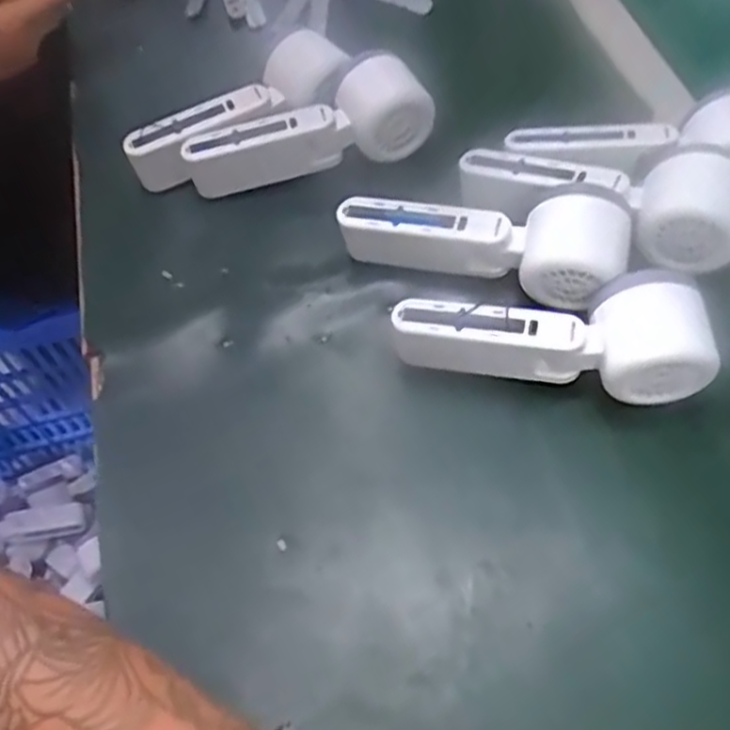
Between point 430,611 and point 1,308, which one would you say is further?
point 1,308

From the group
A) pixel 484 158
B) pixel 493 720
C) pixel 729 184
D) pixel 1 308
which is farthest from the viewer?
pixel 1 308

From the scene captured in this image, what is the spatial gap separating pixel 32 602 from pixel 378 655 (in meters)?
0.16

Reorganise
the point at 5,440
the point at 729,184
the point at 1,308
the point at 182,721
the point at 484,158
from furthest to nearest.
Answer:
the point at 5,440, the point at 1,308, the point at 484,158, the point at 729,184, the point at 182,721

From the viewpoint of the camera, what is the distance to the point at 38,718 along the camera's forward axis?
27.7 cm

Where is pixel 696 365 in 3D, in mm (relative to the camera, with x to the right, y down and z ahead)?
(168, 0, 374)

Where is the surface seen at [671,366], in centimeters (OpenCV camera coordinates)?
(15.4, 0.1, 37.1)

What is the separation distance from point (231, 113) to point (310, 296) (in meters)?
0.13

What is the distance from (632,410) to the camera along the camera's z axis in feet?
1.33

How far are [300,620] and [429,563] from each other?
0.07 metres

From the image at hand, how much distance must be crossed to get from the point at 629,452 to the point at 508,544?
8.5 cm

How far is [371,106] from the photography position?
1.581 ft

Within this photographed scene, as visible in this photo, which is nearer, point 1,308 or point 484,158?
point 484,158

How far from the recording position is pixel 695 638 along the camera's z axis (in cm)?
34.5

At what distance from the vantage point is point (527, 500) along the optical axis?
1.256 feet

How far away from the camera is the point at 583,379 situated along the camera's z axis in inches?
16.15

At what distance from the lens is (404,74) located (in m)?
0.48

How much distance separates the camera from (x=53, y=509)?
97.2 centimetres

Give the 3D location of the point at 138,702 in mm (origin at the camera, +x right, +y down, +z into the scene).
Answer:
(-87, 129, 284)

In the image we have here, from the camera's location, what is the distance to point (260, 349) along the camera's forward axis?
1.439ft

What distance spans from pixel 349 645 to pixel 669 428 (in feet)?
0.67

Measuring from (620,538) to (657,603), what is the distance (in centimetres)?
3.4

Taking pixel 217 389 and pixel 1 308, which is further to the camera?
pixel 1 308
